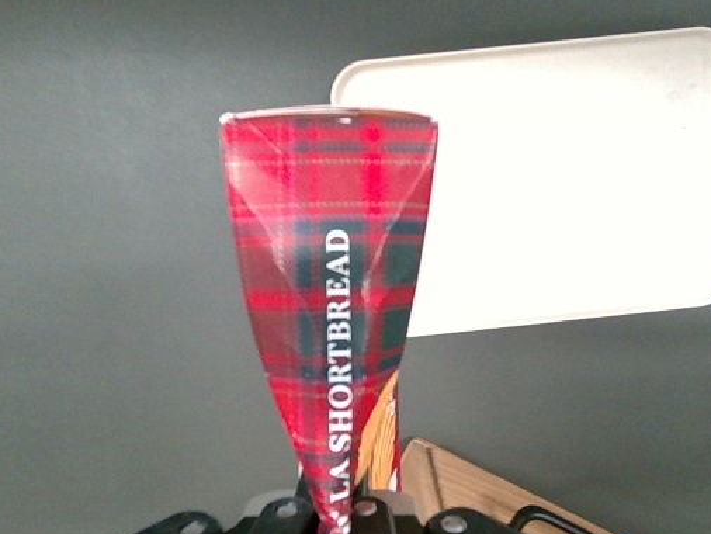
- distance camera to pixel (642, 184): 52.4 centimetres
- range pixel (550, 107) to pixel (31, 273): 53.3 centimetres
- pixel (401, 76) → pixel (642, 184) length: 25.7 centimetres
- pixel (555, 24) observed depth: 50.9 centimetres
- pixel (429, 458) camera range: 53.4 centimetres
